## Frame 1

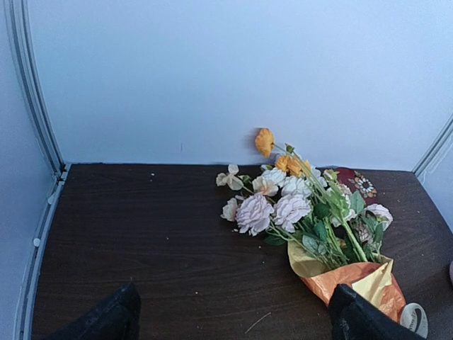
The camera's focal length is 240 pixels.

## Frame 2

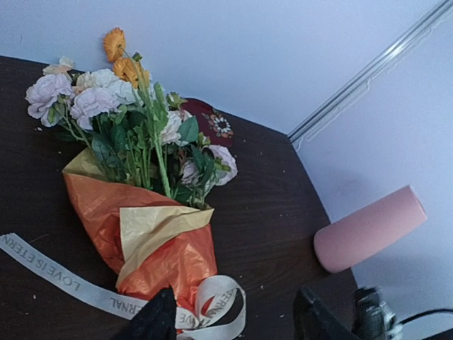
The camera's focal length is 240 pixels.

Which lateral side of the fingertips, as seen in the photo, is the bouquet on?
Left
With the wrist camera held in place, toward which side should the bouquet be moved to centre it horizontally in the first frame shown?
Left
